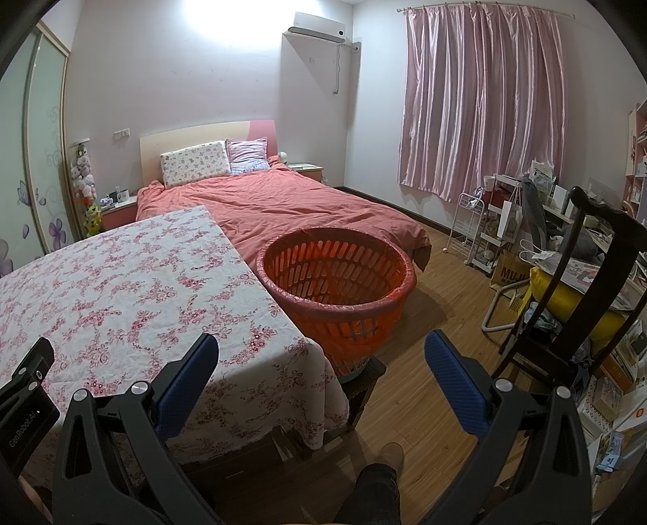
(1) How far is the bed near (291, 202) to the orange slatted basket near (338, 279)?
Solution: About 102 centimetres.
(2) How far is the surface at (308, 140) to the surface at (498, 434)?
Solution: About 317 centimetres.
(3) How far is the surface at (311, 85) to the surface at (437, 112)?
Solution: About 152 centimetres.
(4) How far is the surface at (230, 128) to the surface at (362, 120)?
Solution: About 165 centimetres.
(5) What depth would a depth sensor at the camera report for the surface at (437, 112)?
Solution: About 196 centimetres.
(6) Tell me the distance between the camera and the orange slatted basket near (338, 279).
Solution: About 57 centimetres.
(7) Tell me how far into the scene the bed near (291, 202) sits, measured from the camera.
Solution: About 148 centimetres.
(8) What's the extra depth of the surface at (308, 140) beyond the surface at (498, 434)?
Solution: About 275 centimetres.
